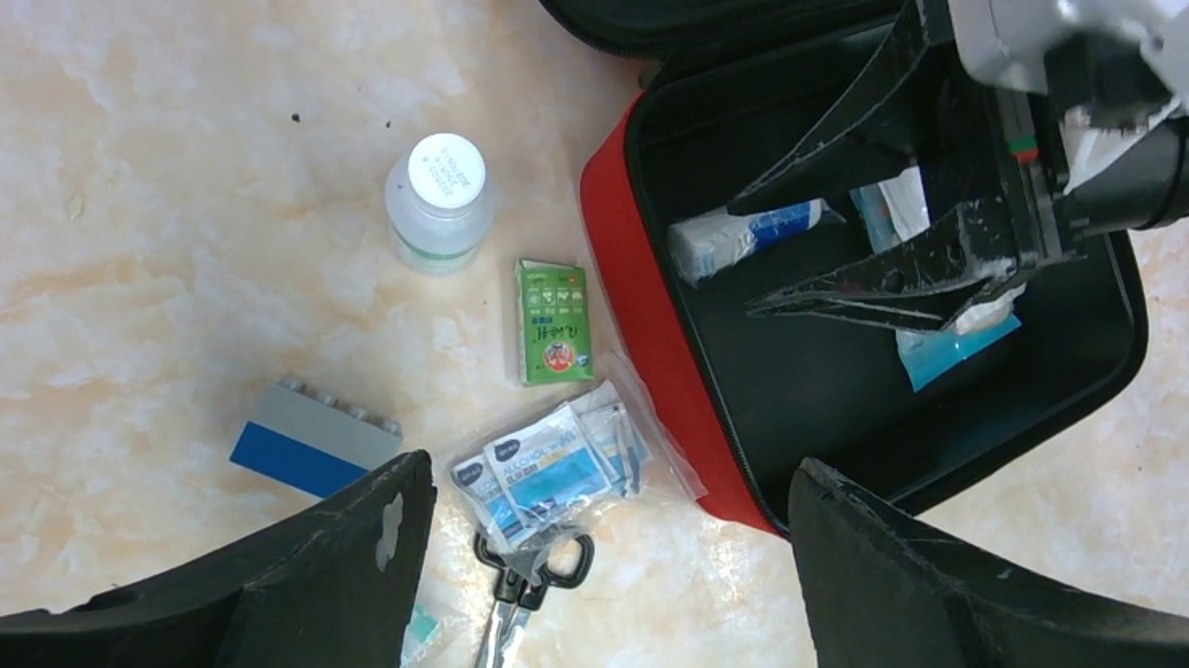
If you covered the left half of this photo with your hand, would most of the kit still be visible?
yes
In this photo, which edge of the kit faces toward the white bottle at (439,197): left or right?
left
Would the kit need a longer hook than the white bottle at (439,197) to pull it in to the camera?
yes
